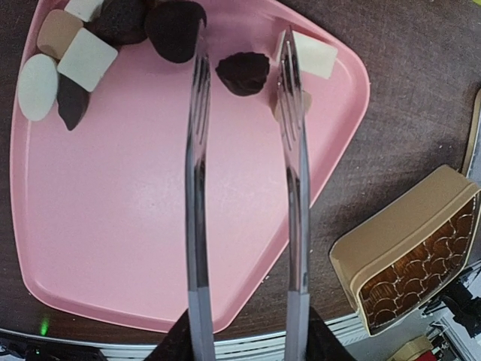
Input: With pixel x increasing to the right, is the pink tray at pixel (x=98, y=189)'s x-coordinate minus the image centre's x positive or negative?
Output: negative
Input: From the wrist camera's view, which side of the cream square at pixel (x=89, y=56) faces away from the gripper: right or left?
Output: left
